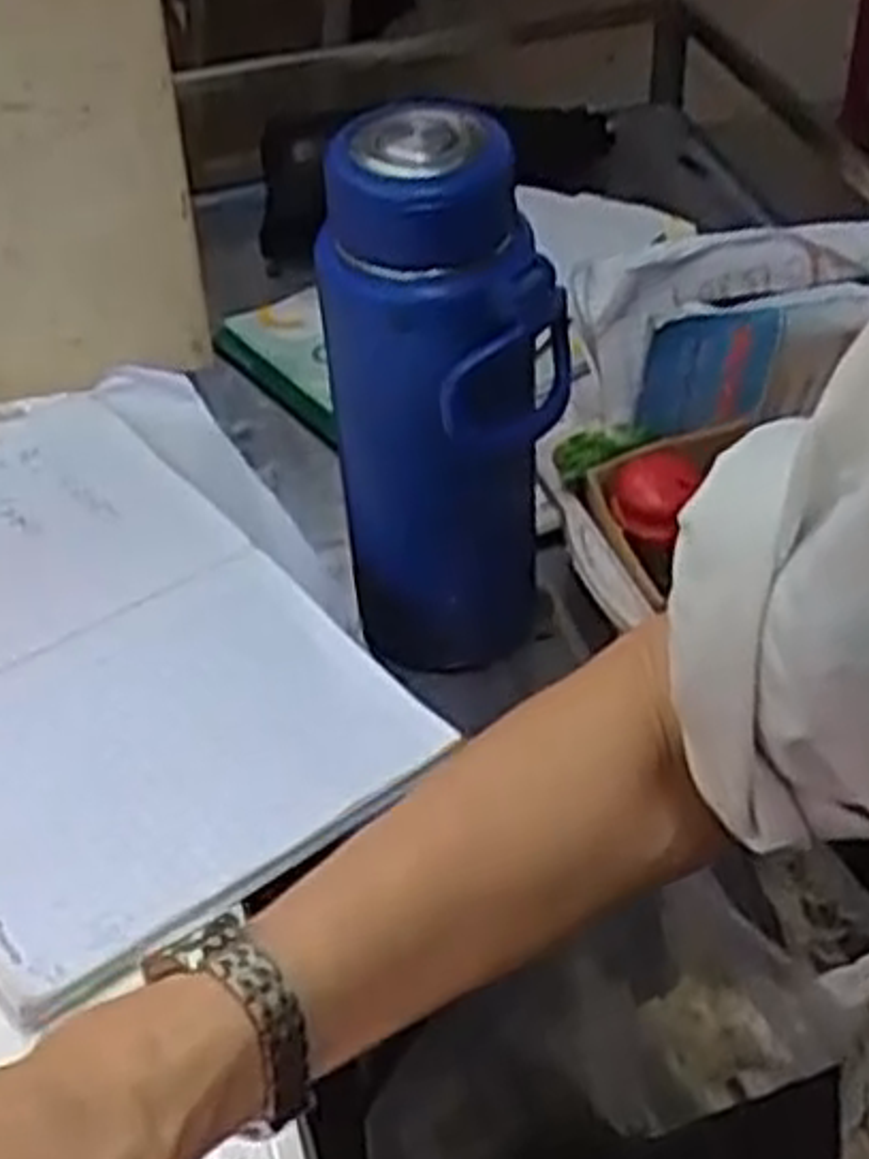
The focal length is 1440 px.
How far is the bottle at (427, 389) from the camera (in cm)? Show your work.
Opposite edges: (412, 101), (484, 667)
Physical size ≈ 27.3 cm
Size in pixels = √((484 - 412)² + (667 - 101)²) = 571 px
Depth = focal length × physical size / size in pixels = 1440 × 27.3 / 571 = 68.8 cm
